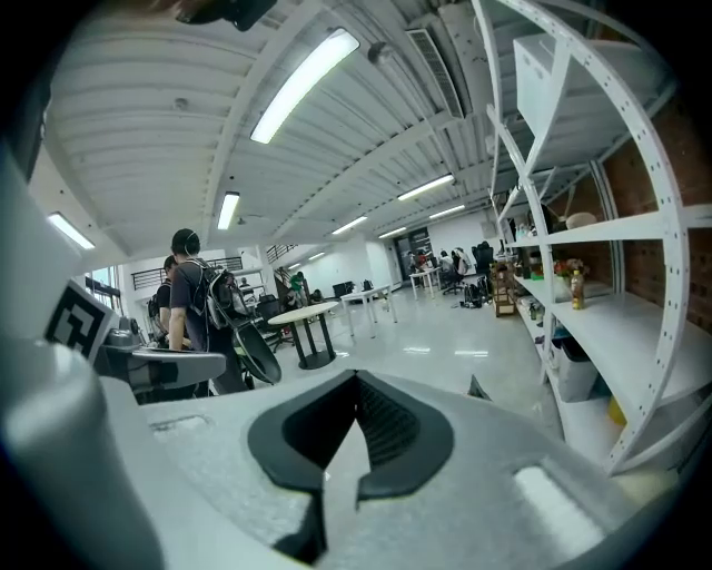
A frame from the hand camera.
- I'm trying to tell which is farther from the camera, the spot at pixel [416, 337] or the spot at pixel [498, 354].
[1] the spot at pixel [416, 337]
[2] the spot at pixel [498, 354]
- 1
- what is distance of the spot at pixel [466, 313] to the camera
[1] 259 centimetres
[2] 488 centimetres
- 1
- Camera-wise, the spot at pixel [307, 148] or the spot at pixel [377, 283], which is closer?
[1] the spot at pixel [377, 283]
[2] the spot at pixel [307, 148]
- 2
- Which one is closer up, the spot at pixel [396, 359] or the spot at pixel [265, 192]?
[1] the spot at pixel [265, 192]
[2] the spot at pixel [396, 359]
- 2
